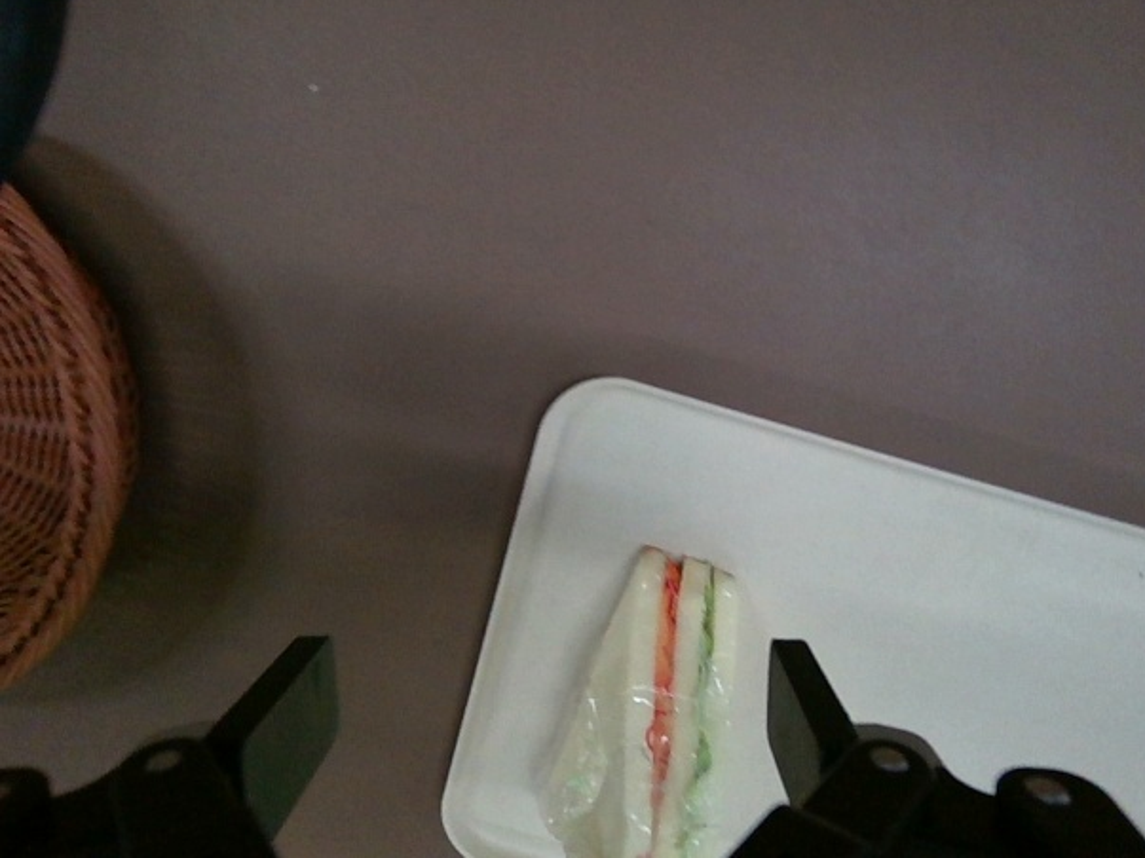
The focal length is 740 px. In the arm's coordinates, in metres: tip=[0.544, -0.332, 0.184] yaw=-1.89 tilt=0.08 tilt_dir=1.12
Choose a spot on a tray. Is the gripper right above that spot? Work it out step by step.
Tray: pixel (950, 593)
Going straight down, the gripper lands at: (615, 465)
Error right in the image: about 0.155 m
Error up in the image: about -0.060 m
Image right, in the arm's axes = (cos(yaw), sin(yaw)) = (cos(-1.89), sin(-1.89)) = (-0.314, -0.949)
Image up, in the arm's axes = (-sin(yaw), cos(yaw)) = (0.949, -0.314)
Move = error right * image right + error up * image up = 0.155 * (-0.314, -0.949) + (-0.060) * (0.949, -0.314) = (-0.106, -0.128) m
New position = tip + move = (0.544, -0.332) + (-0.106, -0.128) = (0.438, -0.460) m
Distance to move = sqrt((-0.106)^2 + (-0.128)^2) = 0.166 m
Lined up (within 0.02 m)? 0.166 >= 0.02, so no
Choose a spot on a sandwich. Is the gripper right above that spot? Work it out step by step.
Sandwich: pixel (657, 726)
Going straight down, the gripper lands at: (615, 465)
Error right in the image: about 0.020 m
Error up in the image: about -0.105 m
Image right, in the arm's axes = (cos(yaw), sin(yaw)) = (cos(-1.89), sin(-1.89)) = (-0.314, -0.949)
Image up, in the arm's axes = (-sin(yaw), cos(yaw)) = (0.949, -0.314)
Move = error right * image right + error up * image up = 0.020 * (-0.314, -0.949) + (-0.105) * (0.949, -0.314) = (-0.106, 0.014) m
New position = tip + move = (0.544, -0.332) + (-0.106, 0.014) = (0.438, -0.318) m
Distance to move = sqrt((-0.106)^2 + 0.014^2) = 0.107 m
Lined up (within 0.02 m)? 0.107 >= 0.02, so no
